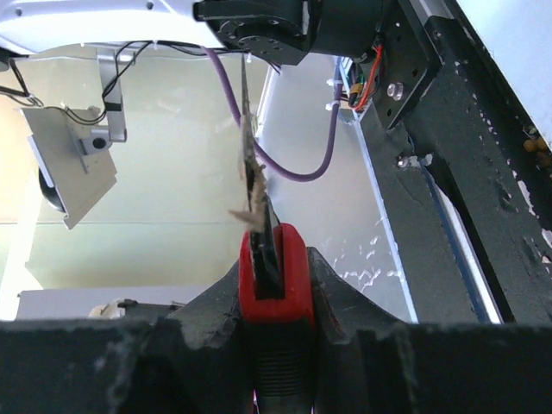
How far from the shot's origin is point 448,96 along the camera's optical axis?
0.24 meters

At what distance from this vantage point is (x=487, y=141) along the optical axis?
211 mm

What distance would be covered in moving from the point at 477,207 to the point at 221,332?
7.88 inches

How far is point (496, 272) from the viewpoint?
204 millimetres

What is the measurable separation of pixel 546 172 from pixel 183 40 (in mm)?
272

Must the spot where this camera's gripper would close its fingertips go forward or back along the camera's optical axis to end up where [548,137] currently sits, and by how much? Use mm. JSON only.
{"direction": "forward", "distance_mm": 28}

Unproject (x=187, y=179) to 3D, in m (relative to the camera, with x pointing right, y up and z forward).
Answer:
(-0.330, 0.101, 1.393)

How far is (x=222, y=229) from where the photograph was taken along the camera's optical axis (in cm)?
164.8

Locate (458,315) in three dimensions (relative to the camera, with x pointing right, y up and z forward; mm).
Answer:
(114, -68, 229)

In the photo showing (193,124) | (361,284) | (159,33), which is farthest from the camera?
(193,124)

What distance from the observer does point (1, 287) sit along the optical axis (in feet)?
5.74

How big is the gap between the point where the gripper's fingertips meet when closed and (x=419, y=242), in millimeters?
156

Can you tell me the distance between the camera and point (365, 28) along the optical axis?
299 millimetres

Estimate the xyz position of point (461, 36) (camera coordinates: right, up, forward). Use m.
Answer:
(0.122, 0.112, 0.239)

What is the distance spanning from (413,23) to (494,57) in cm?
8.3

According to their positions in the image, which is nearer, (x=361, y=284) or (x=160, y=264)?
(x=361, y=284)

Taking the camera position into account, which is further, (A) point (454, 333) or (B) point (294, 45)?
(B) point (294, 45)

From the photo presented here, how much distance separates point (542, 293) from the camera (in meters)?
0.18

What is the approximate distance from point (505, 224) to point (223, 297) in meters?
0.17

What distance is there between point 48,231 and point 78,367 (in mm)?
1735

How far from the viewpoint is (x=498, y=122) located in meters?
0.21

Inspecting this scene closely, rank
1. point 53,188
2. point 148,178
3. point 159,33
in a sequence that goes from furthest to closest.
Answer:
point 148,178 → point 53,188 → point 159,33

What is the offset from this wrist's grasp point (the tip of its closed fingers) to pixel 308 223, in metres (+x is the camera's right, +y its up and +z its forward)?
(0.042, -0.005, 0.361)

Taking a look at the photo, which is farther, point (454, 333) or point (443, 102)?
point (443, 102)

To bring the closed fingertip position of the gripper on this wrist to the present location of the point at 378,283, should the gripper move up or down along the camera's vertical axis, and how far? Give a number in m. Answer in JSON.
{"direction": "down", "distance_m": 0.049}

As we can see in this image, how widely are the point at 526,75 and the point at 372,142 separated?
153 millimetres

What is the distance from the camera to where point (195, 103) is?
1.13 metres
